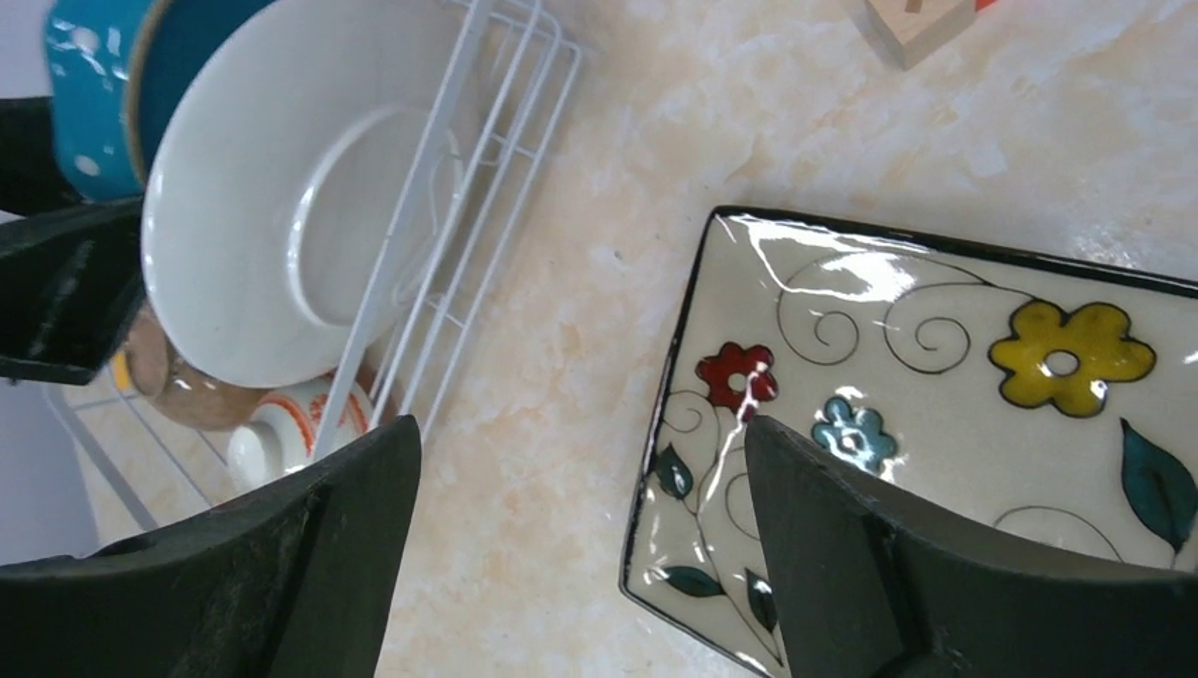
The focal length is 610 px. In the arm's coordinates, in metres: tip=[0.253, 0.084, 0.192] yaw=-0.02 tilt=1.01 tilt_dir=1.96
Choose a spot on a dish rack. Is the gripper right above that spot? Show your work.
Dish rack: at (522, 57)
Spot straight below the gripper: (777, 394)
Gap right in the image: about -0.155 m
Gap up in the image: about 0.201 m
Image right, in the arm's axes = (cos(yaw), sin(yaw)) = (cos(-0.02), sin(-0.02)) = (1.000, -0.020)
Image up, in the arm's axes = (-sin(yaw), cos(yaw)) = (0.020, 1.000)
Move = gap right * image right + gap up * image up = -0.155 * (1.000, -0.020) + 0.201 * (0.020, 1.000) = (-0.151, 0.204) m
Goal = tip + move = (0.253, 0.084) + (-0.151, 0.204) = (0.102, 0.288) m
Distance to move = sqrt((-0.151)^2 + 0.204^2) = 0.254 m
Lined up (within 0.02 m)? 0.254 >= 0.02, so no
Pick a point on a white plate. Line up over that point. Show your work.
White plate: at (284, 158)
Spot straight below the gripper: (777, 394)
Gap right in the image: about -0.136 m
Gap up in the image: about 0.090 m
Image right, in the arm's axes = (cos(yaw), sin(yaw)) = (cos(-0.02), sin(-0.02)) = (1.000, -0.020)
Image up, in the arm's axes = (-sin(yaw), cos(yaw)) = (0.020, 1.000)
Move = gap right * image right + gap up * image up = -0.136 * (1.000, -0.020) + 0.090 * (0.020, 1.000) = (-0.134, 0.093) m
Goal = tip + move = (0.253, 0.084) + (-0.134, 0.093) = (0.119, 0.177) m
Distance to move = sqrt((-0.134)^2 + 0.093^2) = 0.163 m
Lined up before moving (within 0.02 m)? 0.163 >= 0.02, so no
